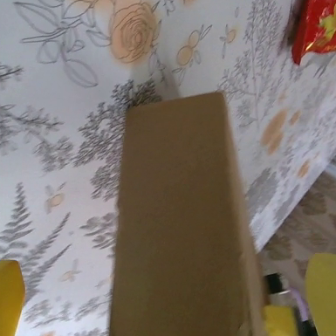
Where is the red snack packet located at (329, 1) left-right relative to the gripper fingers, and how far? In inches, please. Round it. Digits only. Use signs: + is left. -5
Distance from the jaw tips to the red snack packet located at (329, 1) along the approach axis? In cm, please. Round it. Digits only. 19
